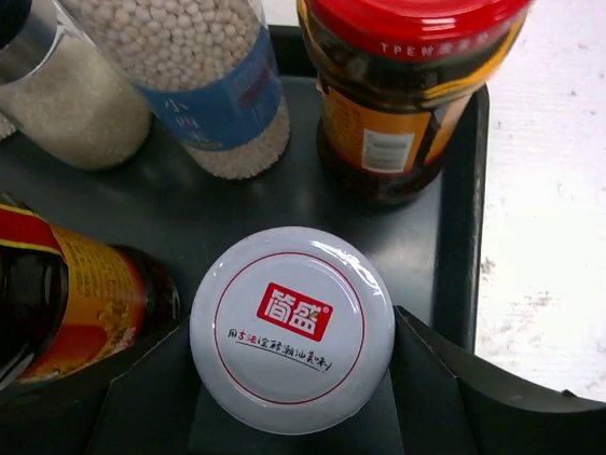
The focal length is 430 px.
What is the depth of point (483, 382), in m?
0.080
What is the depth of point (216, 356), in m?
0.119
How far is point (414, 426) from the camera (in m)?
0.109
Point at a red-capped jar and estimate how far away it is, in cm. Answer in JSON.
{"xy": [400, 64], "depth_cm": 10.6}
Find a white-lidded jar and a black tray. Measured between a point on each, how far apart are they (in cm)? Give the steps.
White-lidded jar: at (292, 317), depth: about 11.8 cm
Black tray: at (155, 204), depth: about 23.6 cm
Offset in the image plane: about 9.4 cm
Depth offset = 23.6 - 11.8 = 11.8 cm
Distance = sqrt(offset in the image plane^2 + depth offset^2) = sqrt(9.4^2 + 11.8^2) = 15.1 cm
